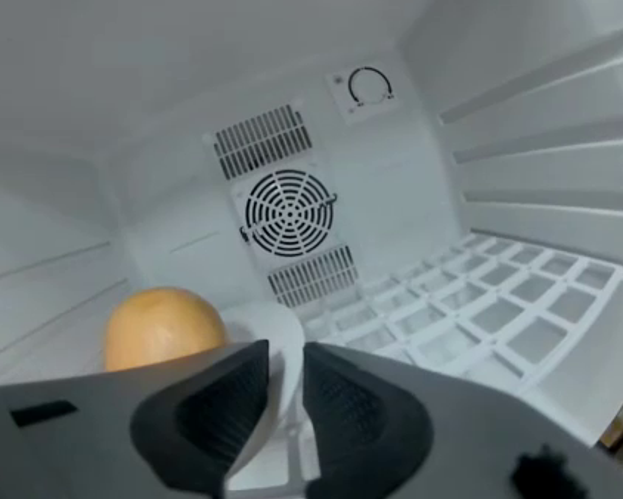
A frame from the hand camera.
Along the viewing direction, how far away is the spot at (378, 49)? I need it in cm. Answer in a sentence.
The spot at (378, 49) has a depth from the camera of 17 cm.
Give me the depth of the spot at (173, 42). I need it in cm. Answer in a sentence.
From the lens, the spot at (173, 42) is about 9 cm away.
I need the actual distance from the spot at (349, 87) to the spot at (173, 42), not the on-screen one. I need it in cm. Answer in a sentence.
The direct distance between the spot at (349, 87) and the spot at (173, 42) works out to 16 cm.
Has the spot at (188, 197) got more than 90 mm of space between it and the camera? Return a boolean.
true
